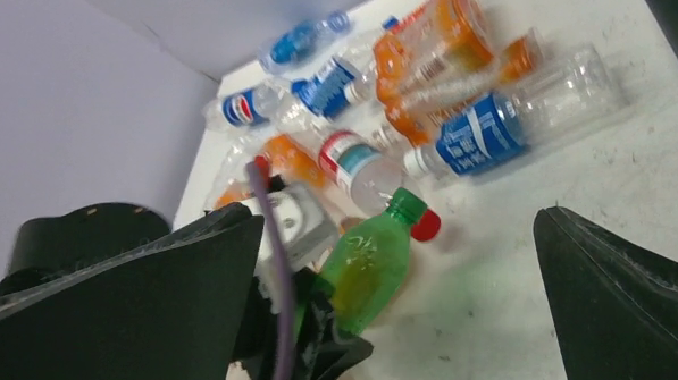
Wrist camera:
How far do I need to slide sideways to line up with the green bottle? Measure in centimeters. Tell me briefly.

Looks like 2.8 centimetres left.

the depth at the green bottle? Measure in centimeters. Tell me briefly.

37.6 centimetres from the camera.

